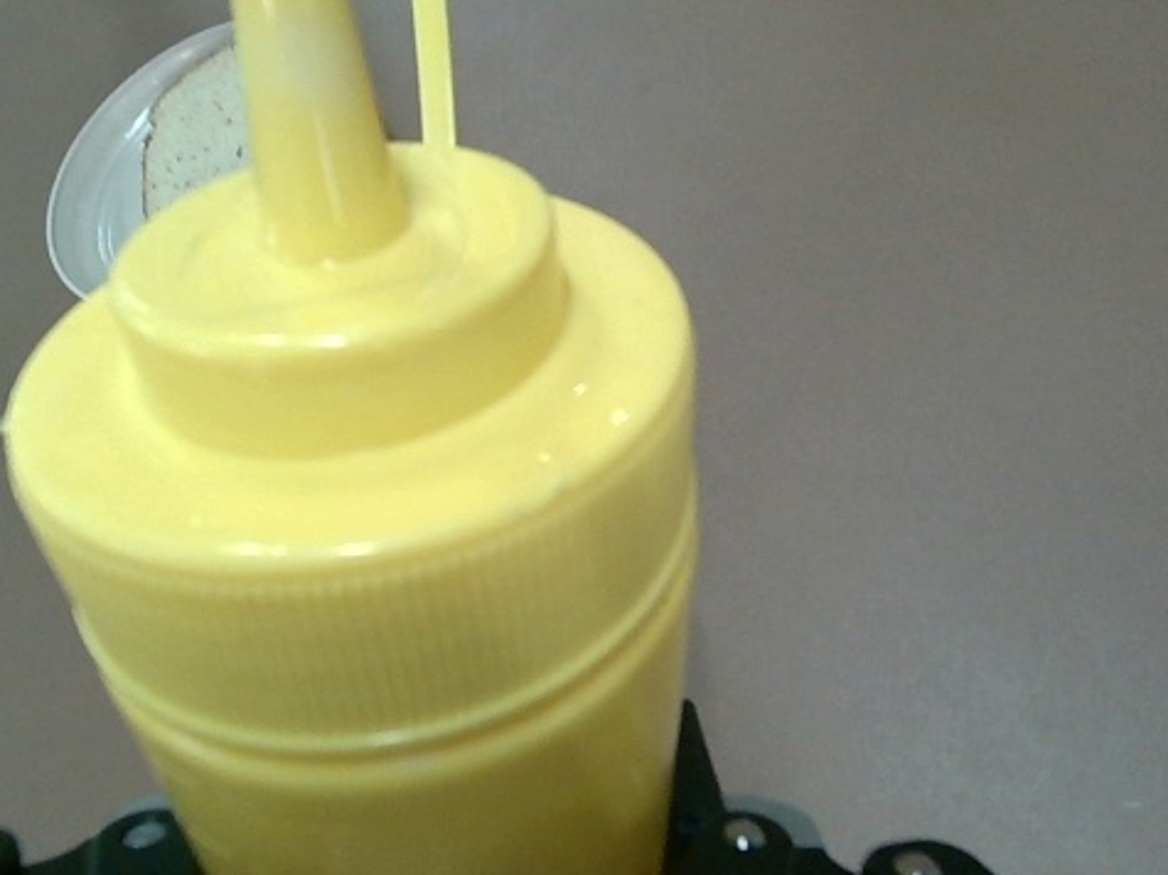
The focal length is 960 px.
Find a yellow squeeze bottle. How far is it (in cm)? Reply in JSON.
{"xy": [350, 458], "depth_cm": 7.0}
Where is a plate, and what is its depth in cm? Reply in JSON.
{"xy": [94, 200], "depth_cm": 54.8}
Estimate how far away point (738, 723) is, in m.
0.33
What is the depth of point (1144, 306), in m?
0.35
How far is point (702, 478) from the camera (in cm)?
37.3
